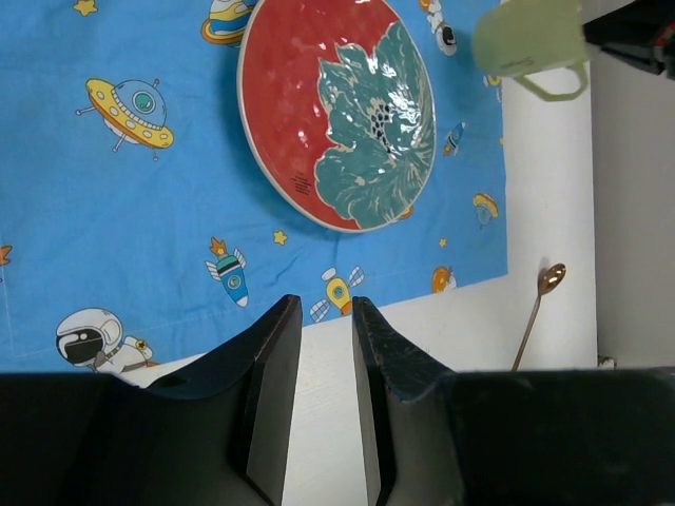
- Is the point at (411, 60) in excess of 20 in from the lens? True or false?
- False.
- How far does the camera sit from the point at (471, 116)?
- Approx. 19.5 in.
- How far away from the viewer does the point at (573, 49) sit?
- Approx. 15.5 in.
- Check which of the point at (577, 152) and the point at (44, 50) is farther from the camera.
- The point at (577, 152).
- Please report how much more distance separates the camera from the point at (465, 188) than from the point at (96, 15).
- Approx. 9.5 in.
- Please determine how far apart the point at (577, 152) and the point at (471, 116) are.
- Approx. 12.0 in.
